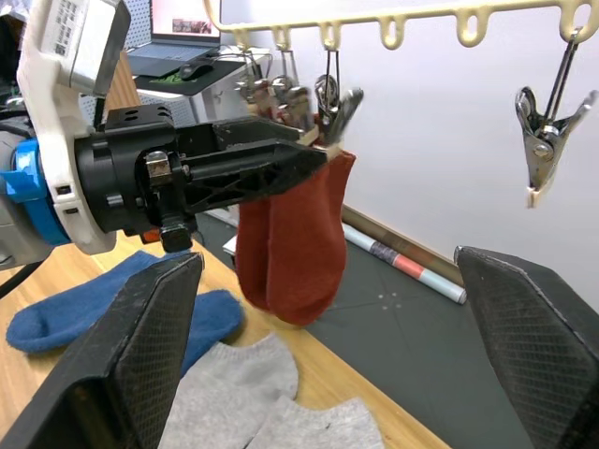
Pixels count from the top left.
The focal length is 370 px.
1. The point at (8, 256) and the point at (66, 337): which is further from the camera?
The point at (66, 337).
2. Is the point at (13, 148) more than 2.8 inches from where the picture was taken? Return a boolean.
True
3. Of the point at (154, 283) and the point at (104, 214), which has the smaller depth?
The point at (154, 283).
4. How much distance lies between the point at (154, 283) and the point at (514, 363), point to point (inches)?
3.1 inches.
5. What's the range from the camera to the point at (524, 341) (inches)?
2.9 inches.
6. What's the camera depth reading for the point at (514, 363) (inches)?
3.0 inches.
